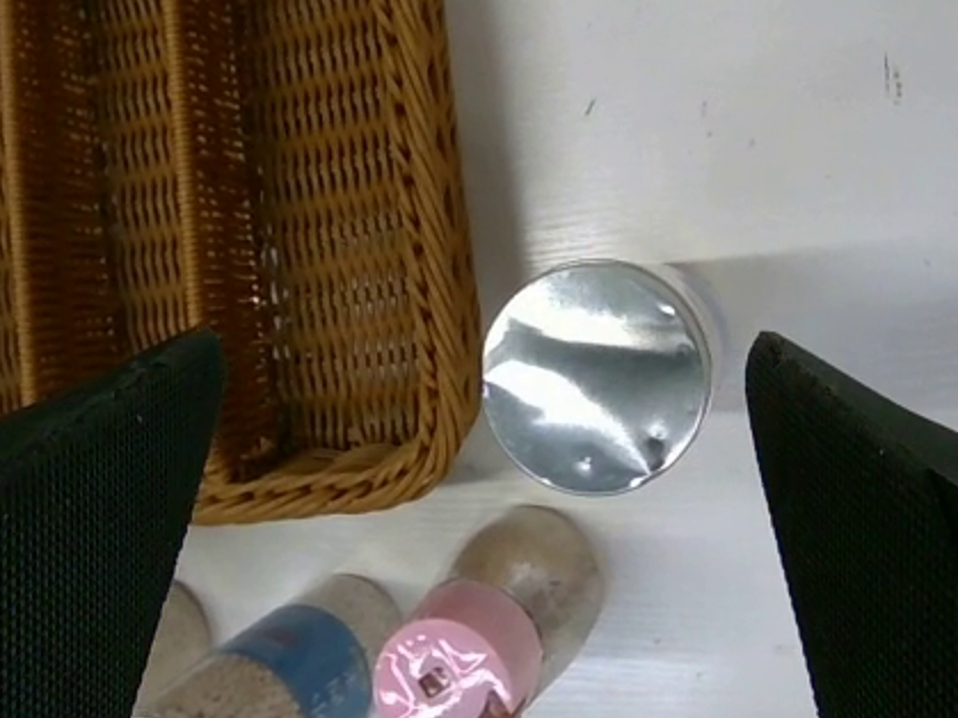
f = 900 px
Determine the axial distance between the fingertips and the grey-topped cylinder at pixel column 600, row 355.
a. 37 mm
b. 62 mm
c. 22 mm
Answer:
a
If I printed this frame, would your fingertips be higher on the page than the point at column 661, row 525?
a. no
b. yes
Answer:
b
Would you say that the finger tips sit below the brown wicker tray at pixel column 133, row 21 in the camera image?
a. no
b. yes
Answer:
b
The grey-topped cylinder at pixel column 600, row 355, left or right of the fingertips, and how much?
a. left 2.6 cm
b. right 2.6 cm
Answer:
b
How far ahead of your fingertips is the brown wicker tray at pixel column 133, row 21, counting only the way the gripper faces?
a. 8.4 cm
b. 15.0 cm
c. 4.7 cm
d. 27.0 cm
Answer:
d
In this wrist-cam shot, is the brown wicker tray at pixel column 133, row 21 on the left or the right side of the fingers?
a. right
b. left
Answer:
b
